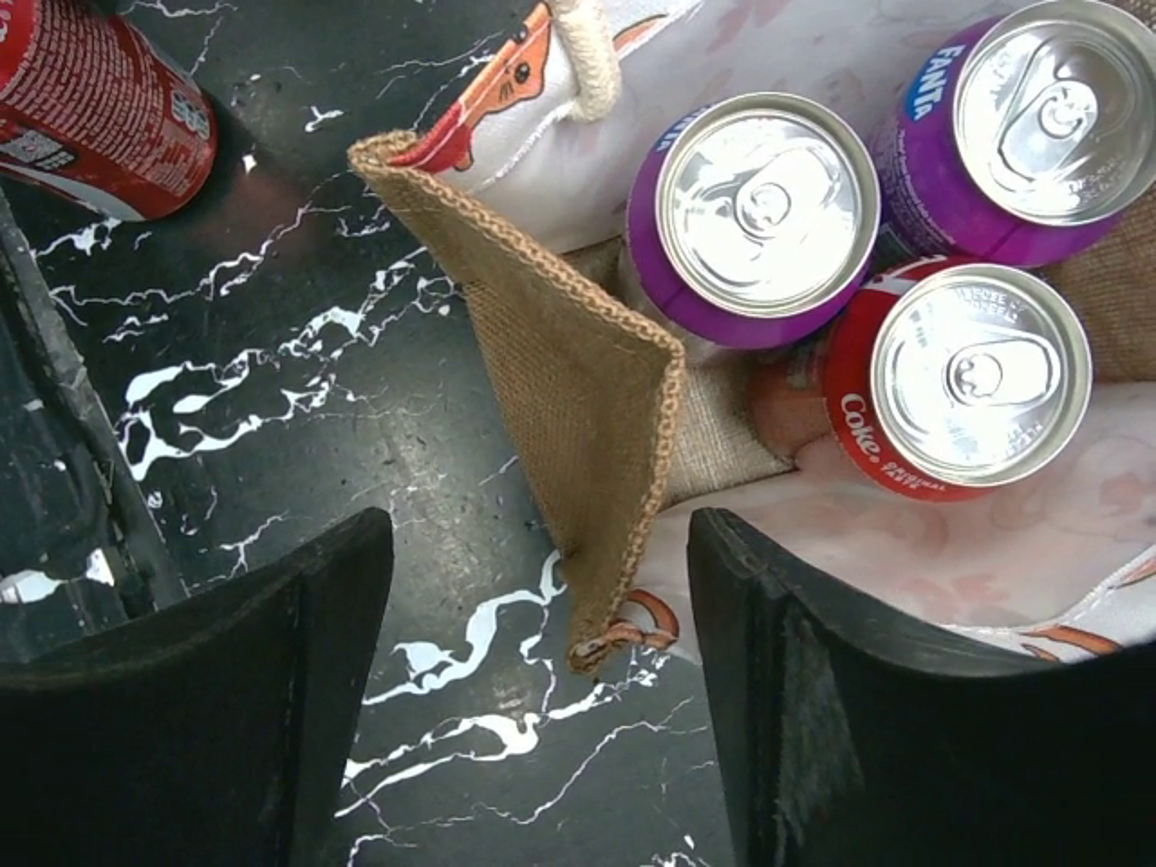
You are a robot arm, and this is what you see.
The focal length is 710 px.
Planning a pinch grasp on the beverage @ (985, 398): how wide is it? about 6.4 centimetres
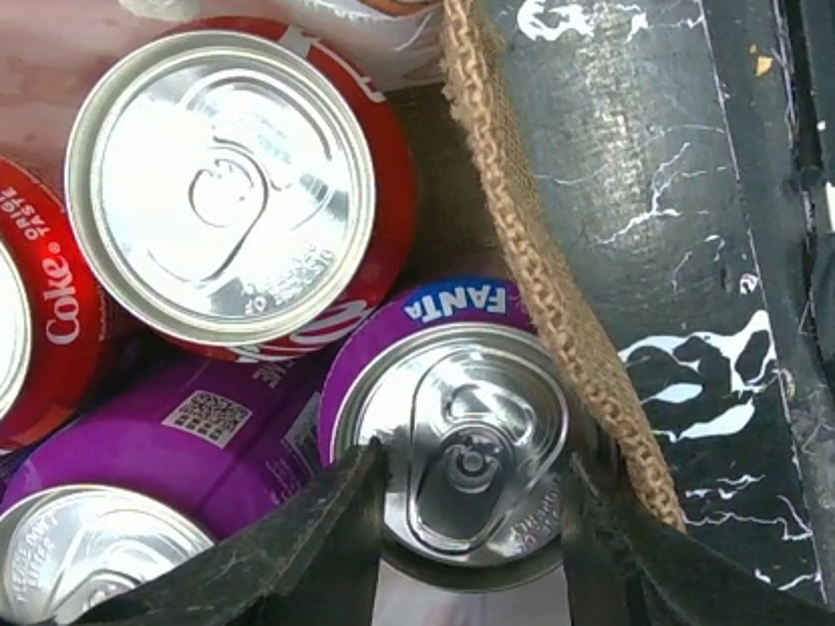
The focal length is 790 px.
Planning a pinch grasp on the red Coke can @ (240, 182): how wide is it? about 6.0 centimetres
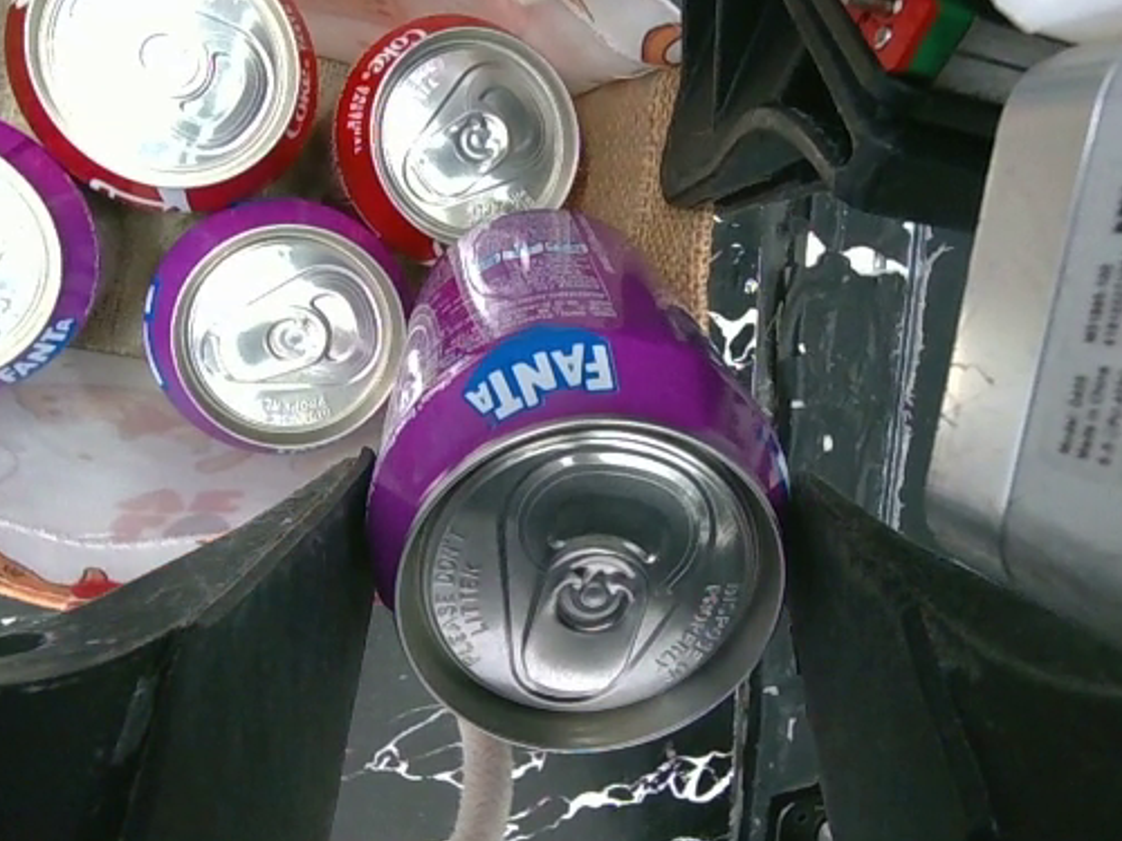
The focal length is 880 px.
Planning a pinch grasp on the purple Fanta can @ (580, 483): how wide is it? about 5.7 centimetres
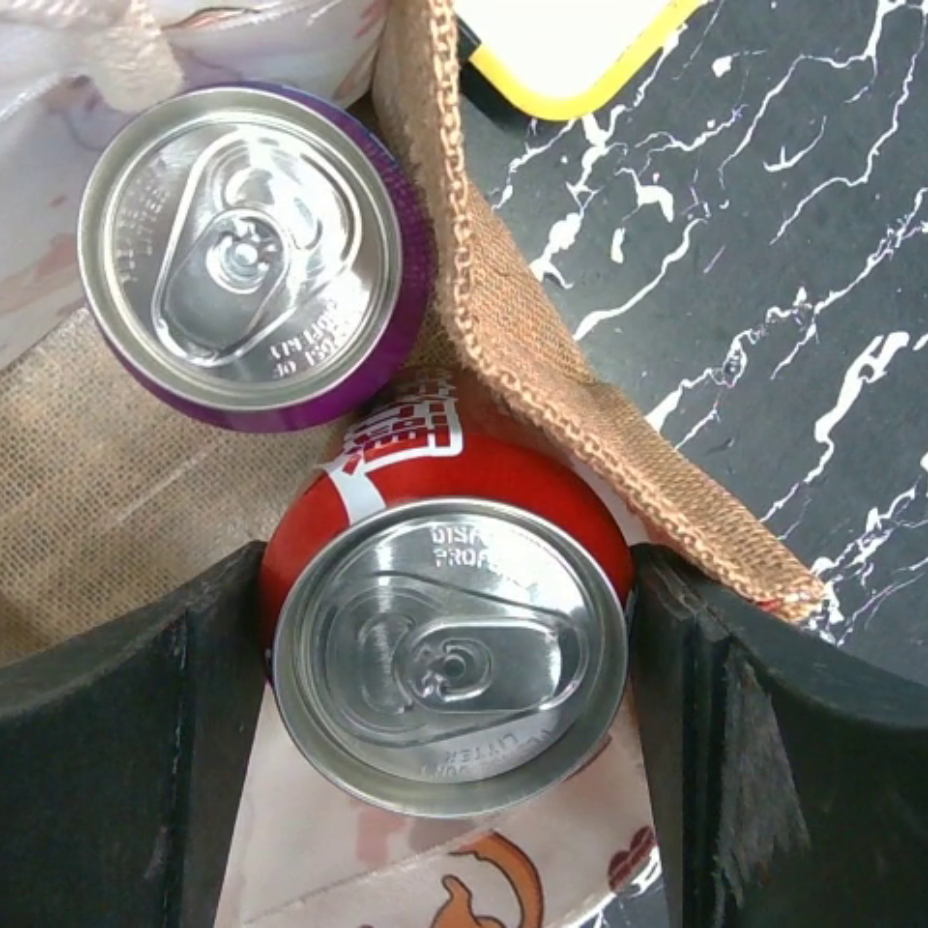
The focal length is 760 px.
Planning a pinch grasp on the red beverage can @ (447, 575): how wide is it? about 6.1 centimetres
